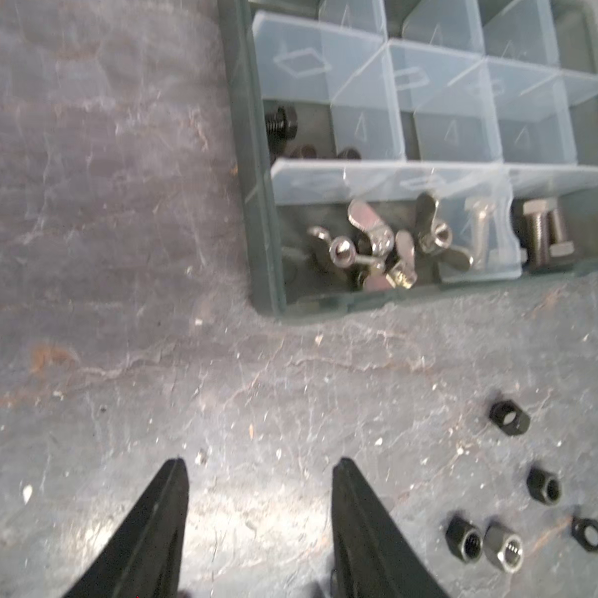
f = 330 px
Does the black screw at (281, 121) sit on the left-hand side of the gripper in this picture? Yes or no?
no
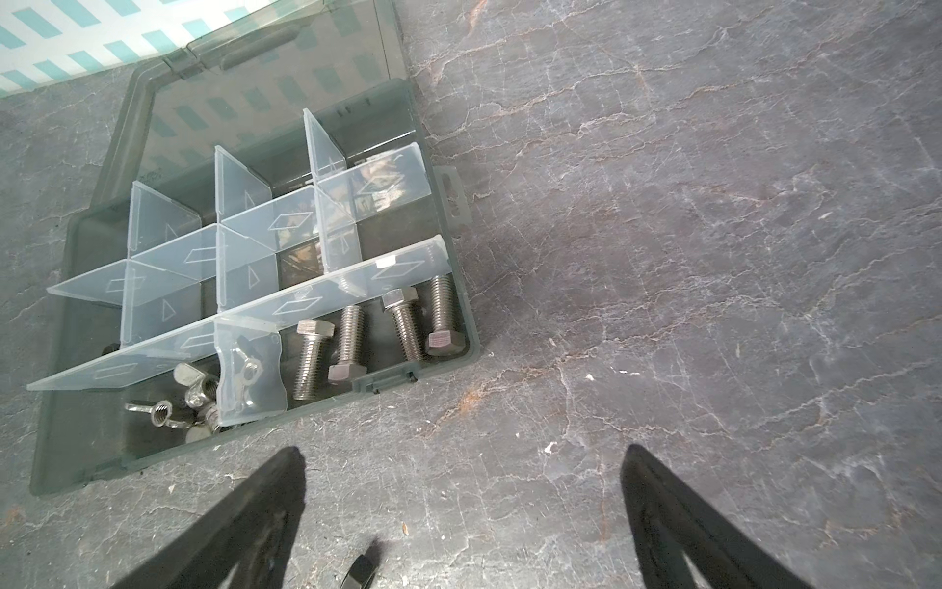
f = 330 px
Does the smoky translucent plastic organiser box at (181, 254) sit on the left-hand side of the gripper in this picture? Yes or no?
yes
